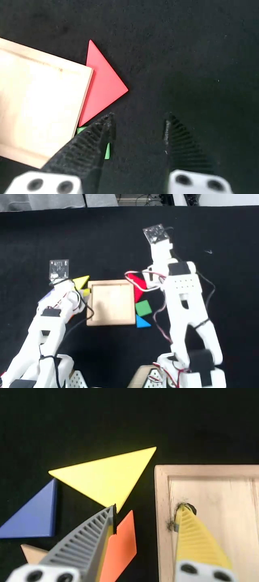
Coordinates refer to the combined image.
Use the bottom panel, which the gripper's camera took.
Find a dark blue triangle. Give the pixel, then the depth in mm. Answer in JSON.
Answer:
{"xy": [36, 515], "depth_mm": 141}

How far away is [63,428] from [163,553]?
0.454ft

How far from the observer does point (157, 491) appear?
0.15 meters

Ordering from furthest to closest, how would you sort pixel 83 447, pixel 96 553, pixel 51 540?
pixel 83 447, pixel 51 540, pixel 96 553

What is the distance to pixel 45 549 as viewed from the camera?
143mm

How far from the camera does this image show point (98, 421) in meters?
0.17

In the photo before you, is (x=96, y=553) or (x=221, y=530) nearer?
(x=96, y=553)

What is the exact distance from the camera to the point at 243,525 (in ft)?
0.50

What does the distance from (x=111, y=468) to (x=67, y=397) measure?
85 mm

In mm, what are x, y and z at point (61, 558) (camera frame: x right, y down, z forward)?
(-28, 33, 81)

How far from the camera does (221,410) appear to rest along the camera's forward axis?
17.9cm

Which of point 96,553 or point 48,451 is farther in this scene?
point 48,451

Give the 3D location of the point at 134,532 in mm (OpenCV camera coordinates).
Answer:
(7, 39, 144)

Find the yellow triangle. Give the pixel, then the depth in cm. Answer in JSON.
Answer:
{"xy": [107, 475], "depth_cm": 15.5}

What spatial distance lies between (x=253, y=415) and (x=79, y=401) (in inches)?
6.62

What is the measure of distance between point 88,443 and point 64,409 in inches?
1.63

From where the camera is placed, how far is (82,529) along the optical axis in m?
0.10

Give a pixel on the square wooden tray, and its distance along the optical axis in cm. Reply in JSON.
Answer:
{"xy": [162, 493], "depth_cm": 15.1}

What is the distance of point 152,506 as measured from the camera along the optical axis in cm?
15.4

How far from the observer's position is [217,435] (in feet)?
0.56
